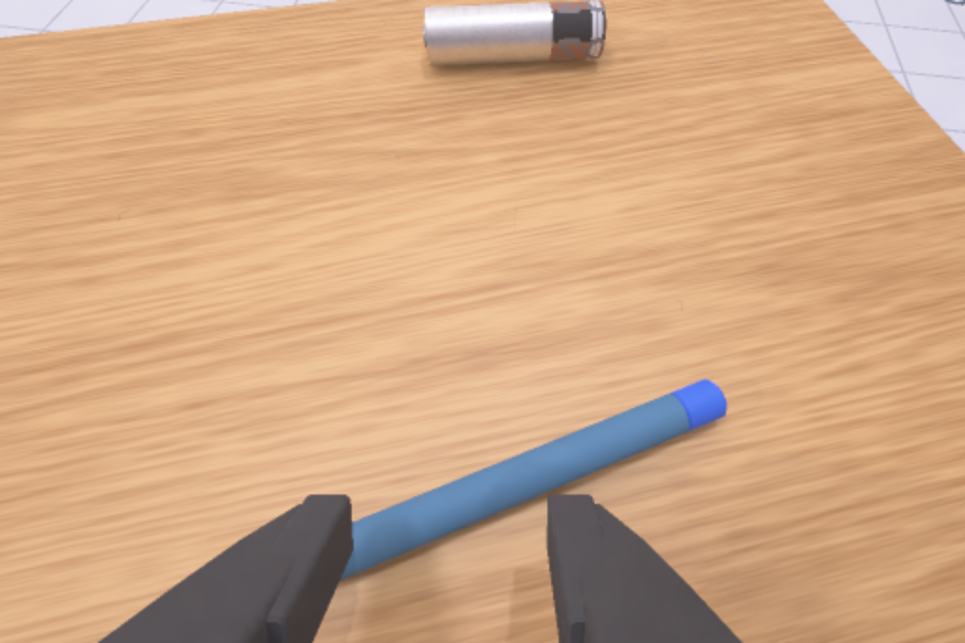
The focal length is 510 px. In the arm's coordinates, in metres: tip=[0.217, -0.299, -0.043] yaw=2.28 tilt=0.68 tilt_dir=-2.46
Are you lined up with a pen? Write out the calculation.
Pen: pixel (531, 474)
Spot straight below the gripper: (459, 537)
Error right in the image ≈ 0.017 m
Error up in the image ≈ 0.013 m
Image right, in the arm's axes = (cos(yaw), sin(yaw)) = (cos(2.28), sin(2.28)) = (-0.651, 0.759)
Image up, in the arm's axes = (-sin(yaw), cos(yaw)) = (-0.759, -0.651)
Move = error right * image right + error up * image up = 0.017 * (-0.651, 0.759) + 0.013 * (-0.759, -0.651) = (-0.021, 0.004) m
New position = tip + move = (0.217, -0.299) + (-0.021, 0.004) = (0.196, -0.295) m
Distance to move = sqrt((-0.021)^2 + 0.004^2) = 0.021 m
Lined up (within 0.02 m)? 0.021 >= 0.02, so no
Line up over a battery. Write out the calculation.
Battery: pixel (514, 32)
Spot straight below the gripper: (459, 537)
Error right in the image ≈ 0.016 m
Error up in the image ≈ 0.174 m
Image right, in the arm's axes = (cos(yaw), sin(yaw)) = (cos(2.28), sin(2.28)) = (-0.651, 0.759)
Image up, in the arm's axes = (-sin(yaw), cos(yaw)) = (-0.759, -0.651)
Move = error right * image right + error up * image up = 0.016 * (-0.651, 0.759) + 0.174 * (-0.759, -0.651) = (-0.142, -0.101) m
New position = tip + move = (0.217, -0.299) + (-0.142, -0.101) = (0.075, -0.400) m
Distance to move = sqrt((-0.142)^2 + (-0.101)^2) = 0.174 m
Lined up already (within 0.02 m)? 0.174 >= 0.02, so no
